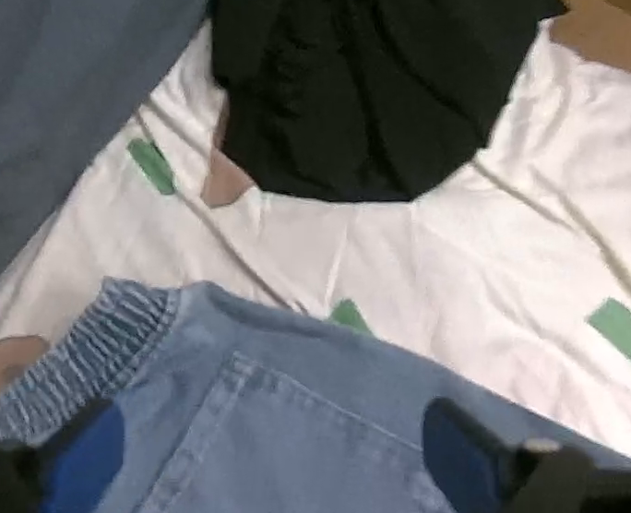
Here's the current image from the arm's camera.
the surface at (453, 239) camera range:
0.473 metres
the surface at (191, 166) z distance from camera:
0.487 metres
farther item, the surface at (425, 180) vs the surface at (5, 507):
the surface at (425, 180)
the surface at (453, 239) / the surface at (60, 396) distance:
0.279 metres
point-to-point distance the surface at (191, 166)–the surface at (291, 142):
0.075 metres
